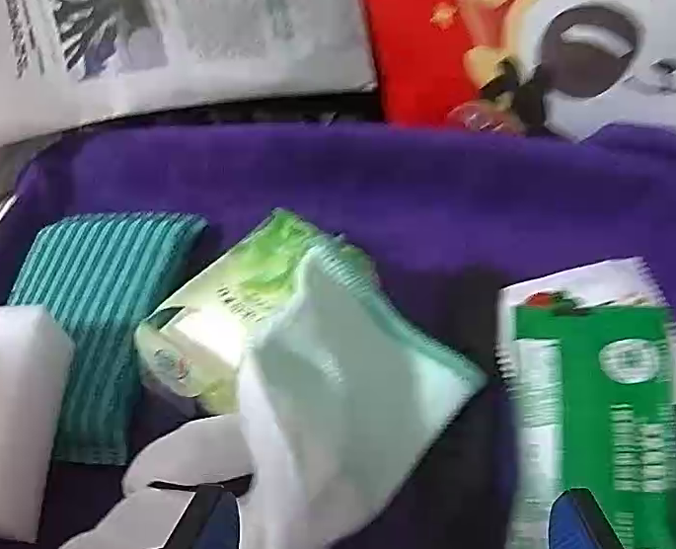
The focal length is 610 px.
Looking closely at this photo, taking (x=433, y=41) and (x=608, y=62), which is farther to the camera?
(x=433, y=41)

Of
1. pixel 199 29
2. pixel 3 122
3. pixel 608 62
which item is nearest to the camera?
pixel 608 62

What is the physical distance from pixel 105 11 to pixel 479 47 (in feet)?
0.56

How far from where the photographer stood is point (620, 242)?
21.4 cm

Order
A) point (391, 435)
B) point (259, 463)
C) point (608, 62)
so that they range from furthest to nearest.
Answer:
point (608, 62) > point (391, 435) > point (259, 463)

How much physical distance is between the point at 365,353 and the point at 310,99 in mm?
137

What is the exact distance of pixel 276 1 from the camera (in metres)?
0.23

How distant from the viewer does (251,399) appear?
15.3 centimetres

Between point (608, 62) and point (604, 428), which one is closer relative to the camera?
point (604, 428)

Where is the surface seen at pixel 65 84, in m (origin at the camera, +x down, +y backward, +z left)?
(-0.100, -0.280, 0.140)

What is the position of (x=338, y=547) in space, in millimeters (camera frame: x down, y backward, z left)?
(82, -170, 1)

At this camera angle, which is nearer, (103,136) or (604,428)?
(604,428)

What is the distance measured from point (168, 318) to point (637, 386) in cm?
16.2

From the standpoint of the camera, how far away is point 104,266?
9.86 inches

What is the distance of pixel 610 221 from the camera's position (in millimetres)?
215

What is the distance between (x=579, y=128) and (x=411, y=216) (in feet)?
0.25

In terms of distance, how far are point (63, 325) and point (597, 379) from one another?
0.675 ft

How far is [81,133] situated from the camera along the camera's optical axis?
0.976 ft

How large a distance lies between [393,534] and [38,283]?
0.628 feet

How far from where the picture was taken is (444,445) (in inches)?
7.22

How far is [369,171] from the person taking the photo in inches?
9.75

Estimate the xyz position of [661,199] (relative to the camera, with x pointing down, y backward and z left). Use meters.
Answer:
(-0.030, -0.202, -0.119)

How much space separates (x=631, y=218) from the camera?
0.21 metres
